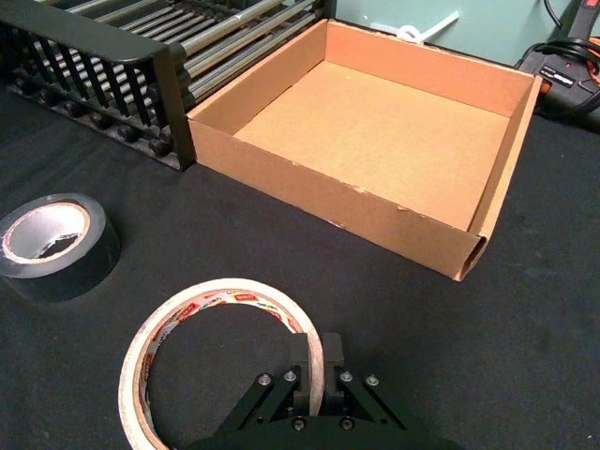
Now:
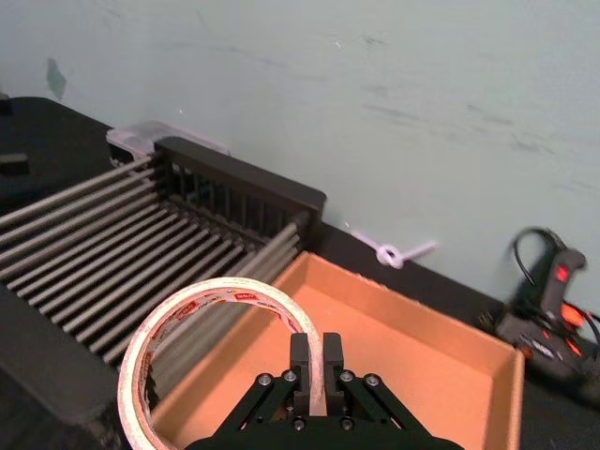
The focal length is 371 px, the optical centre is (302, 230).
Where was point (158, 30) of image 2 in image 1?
out of view
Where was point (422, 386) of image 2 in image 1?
[441, 123]
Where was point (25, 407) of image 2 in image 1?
[83, 139]
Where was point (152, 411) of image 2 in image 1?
[192, 109]
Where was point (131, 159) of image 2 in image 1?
out of view
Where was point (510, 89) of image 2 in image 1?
out of view
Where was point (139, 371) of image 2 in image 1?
on the gripper
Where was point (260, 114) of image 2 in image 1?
out of view
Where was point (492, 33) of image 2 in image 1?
out of view
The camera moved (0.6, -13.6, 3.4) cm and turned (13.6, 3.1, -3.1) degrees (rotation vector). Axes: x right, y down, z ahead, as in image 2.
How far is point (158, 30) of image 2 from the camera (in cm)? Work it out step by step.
Match in image 1: out of view, so can't triangulate
Depth by eye ≈ 48.9 cm
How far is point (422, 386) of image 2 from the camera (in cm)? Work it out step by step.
Match in image 1: (441, 123)
Lens distortion: small
Without the rotation = (441, 123) rotated by (-13.6, -3.1, 3.1) degrees = (417, 222)
Shift in y = 222 - 386 = -164 px
Pixels from centre = 222 - 230 = -8 px
Depth = (focal length × move down - pixels from centre × move ahead) / shift = (371 × (-13.6) - (-8) × 3.4) / (-164) = (-5045.6 - (-27.2)) / (-164) = -5018.4 / (-164) = 30.6 cm
